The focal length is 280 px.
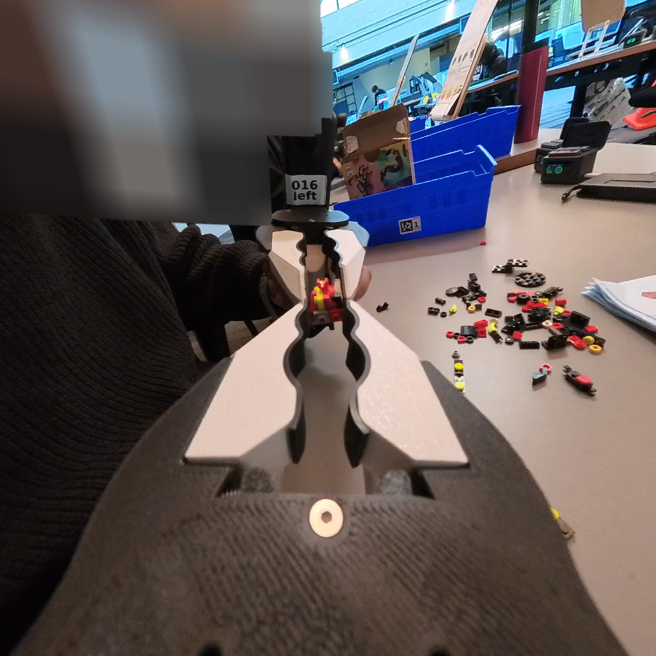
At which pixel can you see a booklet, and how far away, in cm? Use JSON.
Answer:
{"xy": [631, 298], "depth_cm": 27.1}

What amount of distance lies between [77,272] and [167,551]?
0.890ft

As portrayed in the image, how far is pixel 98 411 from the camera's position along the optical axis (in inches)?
8.16

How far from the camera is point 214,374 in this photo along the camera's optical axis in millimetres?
87

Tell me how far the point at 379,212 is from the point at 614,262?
1.143 ft

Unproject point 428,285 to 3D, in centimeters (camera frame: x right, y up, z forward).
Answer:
(15.0, 6.3, 41.0)

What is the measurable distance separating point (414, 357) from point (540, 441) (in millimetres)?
183

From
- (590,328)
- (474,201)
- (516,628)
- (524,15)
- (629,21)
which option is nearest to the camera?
(516,628)

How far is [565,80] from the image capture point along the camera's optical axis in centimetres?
210.5

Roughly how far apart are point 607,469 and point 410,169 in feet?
1.817

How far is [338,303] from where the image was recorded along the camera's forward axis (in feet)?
0.486

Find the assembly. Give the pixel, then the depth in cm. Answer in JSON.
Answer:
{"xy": [325, 305], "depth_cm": 14.8}

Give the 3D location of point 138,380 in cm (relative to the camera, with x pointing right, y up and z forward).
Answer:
(-16.8, -4.7, 24.4)

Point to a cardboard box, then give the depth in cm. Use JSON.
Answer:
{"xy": [379, 155], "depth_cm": 55.4}

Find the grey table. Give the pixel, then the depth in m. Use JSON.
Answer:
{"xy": [532, 443], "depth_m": 0.204}

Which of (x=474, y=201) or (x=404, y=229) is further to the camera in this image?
(x=404, y=229)

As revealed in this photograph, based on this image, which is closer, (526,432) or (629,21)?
(526,432)

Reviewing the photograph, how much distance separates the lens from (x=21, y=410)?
16.7 cm

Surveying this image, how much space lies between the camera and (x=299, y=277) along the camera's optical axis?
169mm

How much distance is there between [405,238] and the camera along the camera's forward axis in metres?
0.562

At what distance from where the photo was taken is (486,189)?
462 mm
